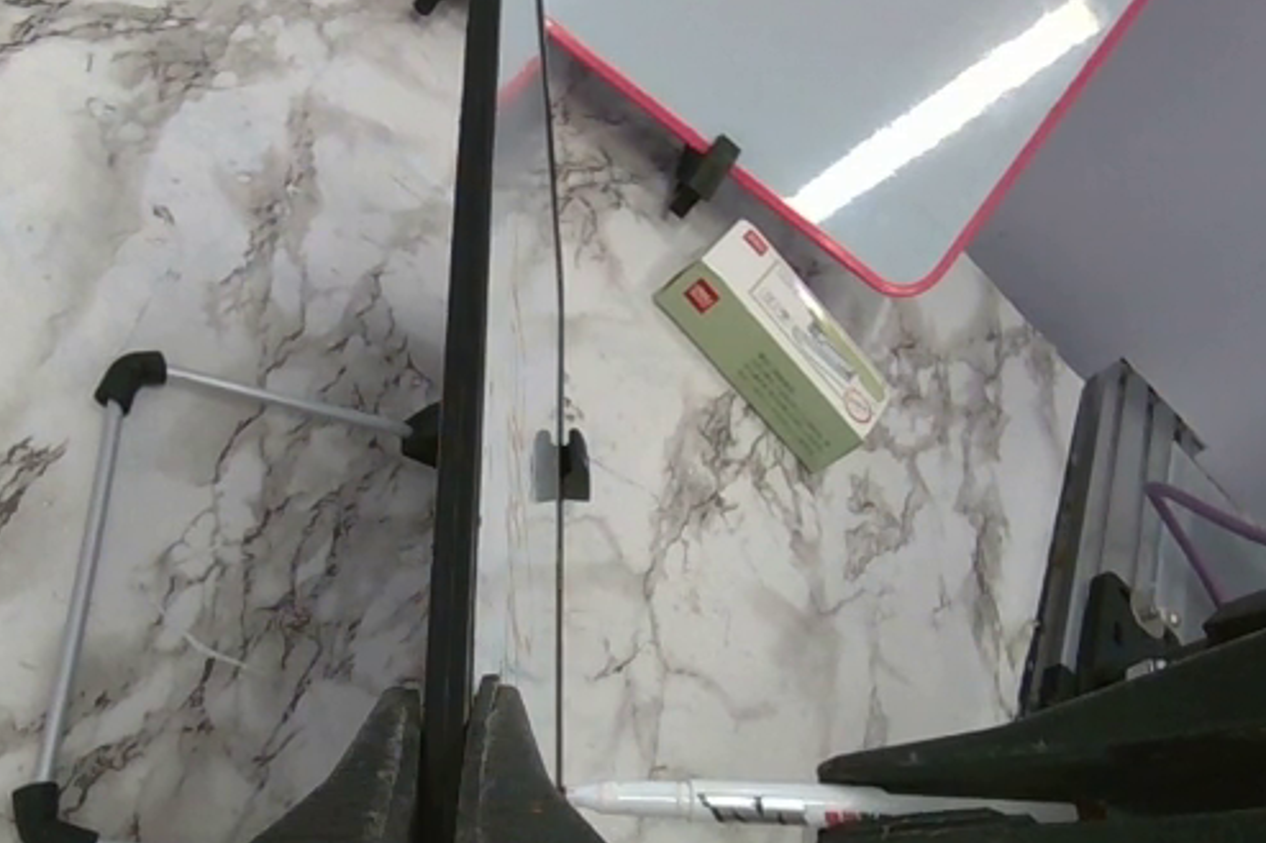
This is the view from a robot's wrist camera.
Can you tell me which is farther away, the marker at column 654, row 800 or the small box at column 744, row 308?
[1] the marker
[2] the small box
2
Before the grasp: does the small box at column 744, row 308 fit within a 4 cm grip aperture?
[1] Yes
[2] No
2
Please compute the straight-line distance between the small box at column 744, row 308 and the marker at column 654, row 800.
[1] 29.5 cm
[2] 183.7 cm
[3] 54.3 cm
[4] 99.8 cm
1
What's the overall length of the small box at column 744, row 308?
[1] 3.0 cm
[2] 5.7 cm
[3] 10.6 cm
3
